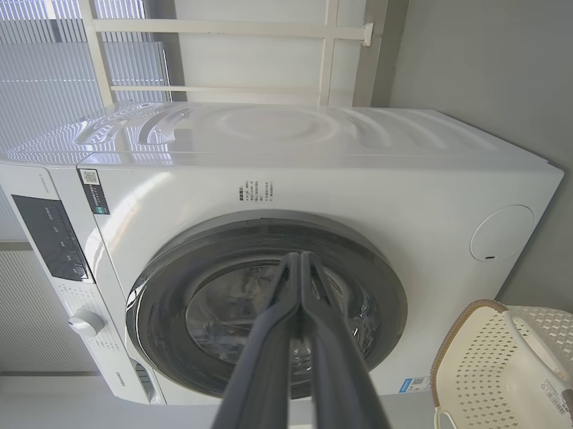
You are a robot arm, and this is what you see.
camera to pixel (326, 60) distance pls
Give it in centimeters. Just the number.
100.9
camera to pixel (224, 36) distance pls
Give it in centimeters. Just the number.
98.9
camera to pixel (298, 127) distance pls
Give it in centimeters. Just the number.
52.2
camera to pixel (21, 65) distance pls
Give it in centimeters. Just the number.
99.3
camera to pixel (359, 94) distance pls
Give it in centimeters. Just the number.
107.0
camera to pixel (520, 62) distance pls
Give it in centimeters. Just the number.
49.1
